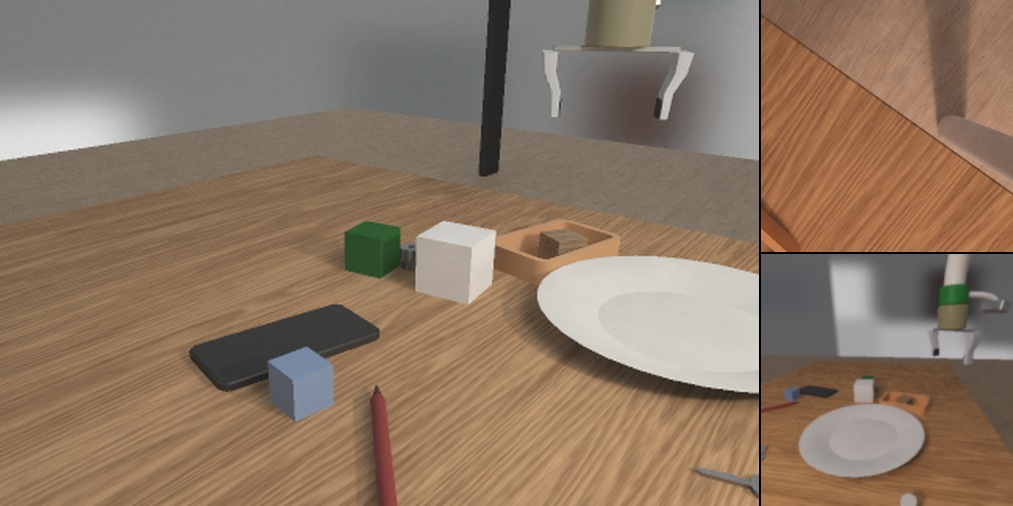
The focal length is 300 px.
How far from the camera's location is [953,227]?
30.0 centimetres

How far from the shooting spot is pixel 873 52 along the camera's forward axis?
956mm

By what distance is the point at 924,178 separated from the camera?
0.285m

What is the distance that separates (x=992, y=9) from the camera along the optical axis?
1.002 meters

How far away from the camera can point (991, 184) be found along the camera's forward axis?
0.298 metres

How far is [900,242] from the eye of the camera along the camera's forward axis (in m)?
0.294

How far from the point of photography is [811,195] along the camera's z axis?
0.268 metres
